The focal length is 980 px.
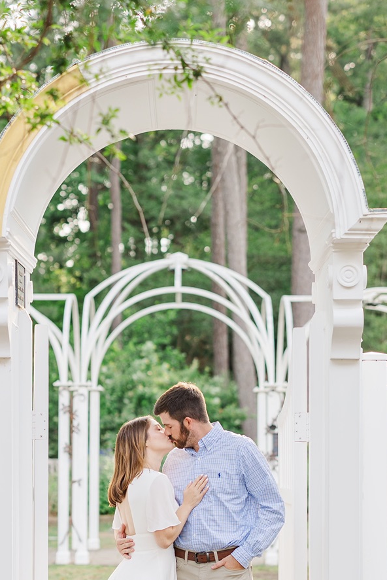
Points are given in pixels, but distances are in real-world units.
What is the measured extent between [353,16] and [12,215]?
19761mm

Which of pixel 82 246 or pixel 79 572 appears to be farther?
pixel 82 246

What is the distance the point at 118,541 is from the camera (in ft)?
13.7

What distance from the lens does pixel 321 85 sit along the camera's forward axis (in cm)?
1305

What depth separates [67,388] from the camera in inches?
461

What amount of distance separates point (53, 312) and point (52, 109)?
2114 centimetres

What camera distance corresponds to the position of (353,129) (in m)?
25.4

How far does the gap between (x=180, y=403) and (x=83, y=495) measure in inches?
288

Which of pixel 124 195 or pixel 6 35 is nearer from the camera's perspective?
pixel 6 35

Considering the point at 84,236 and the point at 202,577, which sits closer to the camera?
the point at 202,577

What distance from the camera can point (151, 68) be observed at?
13.8ft

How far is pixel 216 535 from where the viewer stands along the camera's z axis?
4.14 meters

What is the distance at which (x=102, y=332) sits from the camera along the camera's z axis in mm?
11733

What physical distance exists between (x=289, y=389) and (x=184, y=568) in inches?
41.7

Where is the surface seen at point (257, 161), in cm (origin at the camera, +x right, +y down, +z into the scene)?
(179, -355, 2730)

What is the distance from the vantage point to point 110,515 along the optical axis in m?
16.8

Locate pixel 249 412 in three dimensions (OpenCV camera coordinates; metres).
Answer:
(1.22, 2.67, 21.19)

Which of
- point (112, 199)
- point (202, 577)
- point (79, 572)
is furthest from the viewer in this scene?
point (112, 199)

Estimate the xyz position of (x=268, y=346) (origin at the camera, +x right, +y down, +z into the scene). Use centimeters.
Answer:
(87, 66, 1136)

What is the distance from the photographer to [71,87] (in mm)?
4136

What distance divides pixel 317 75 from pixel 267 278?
13.3m

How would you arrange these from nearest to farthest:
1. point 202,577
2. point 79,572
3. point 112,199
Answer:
point 202,577 < point 79,572 < point 112,199

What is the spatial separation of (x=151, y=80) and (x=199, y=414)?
1485 millimetres
